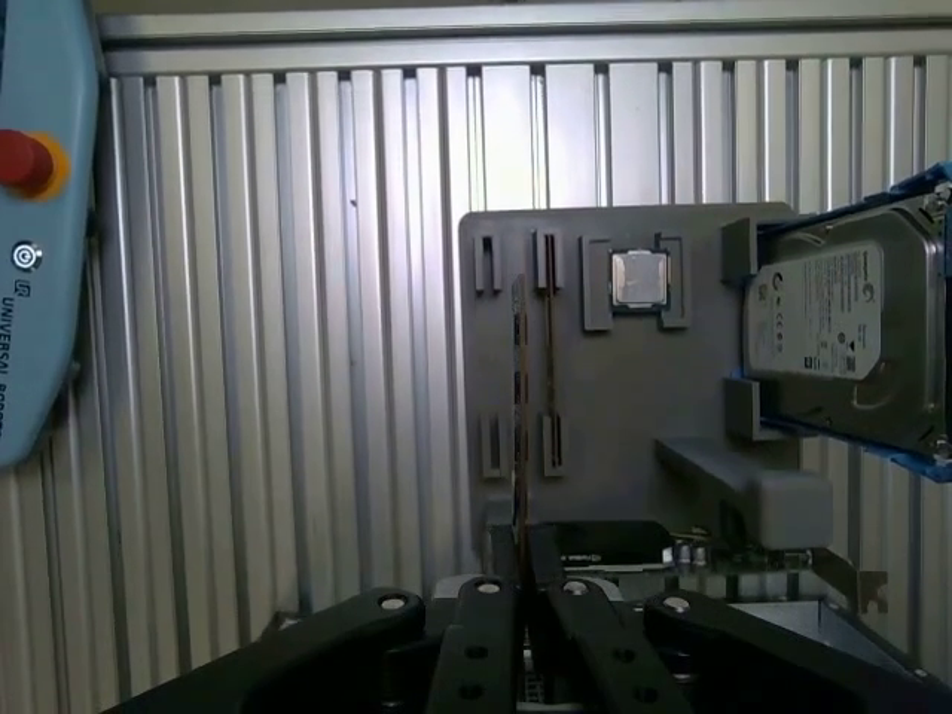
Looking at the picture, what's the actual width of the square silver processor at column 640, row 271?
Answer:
3.3 cm
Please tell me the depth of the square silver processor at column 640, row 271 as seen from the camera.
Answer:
34.4 cm
